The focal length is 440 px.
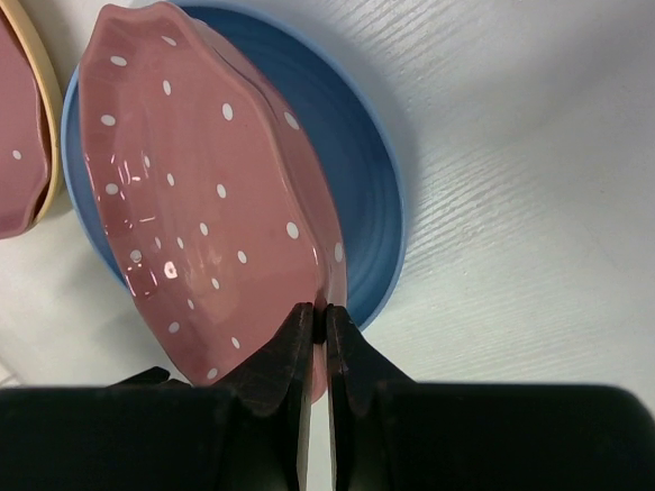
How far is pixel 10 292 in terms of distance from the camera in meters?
0.368

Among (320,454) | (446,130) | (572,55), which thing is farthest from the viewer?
(320,454)

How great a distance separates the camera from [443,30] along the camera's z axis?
7.34 inches

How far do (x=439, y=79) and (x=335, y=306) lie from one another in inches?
4.52

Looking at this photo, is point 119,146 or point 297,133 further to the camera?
point 119,146

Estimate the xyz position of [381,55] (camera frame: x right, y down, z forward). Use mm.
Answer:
(24, -84, 198)

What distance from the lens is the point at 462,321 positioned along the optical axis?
0.248 metres

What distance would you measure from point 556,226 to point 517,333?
0.065 meters

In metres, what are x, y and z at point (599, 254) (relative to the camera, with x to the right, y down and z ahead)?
(0.128, 0.004, 0.209)

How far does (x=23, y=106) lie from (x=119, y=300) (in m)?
0.147

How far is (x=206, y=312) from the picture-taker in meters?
0.241

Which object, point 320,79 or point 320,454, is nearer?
point 320,79

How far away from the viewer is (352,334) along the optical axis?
112 millimetres

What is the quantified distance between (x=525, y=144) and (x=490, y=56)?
0.041 meters

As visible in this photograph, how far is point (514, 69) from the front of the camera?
18.5 centimetres

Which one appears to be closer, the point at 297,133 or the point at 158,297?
the point at 297,133

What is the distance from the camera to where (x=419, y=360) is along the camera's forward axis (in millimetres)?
269

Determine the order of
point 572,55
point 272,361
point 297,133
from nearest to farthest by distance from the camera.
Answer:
point 272,361 < point 297,133 < point 572,55

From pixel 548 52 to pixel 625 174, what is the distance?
62 mm

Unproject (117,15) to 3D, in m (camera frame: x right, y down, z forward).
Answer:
(-0.081, -0.089, 0.168)

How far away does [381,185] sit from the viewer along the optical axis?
219 millimetres

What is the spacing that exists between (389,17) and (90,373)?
0.375 meters

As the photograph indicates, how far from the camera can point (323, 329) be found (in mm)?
144
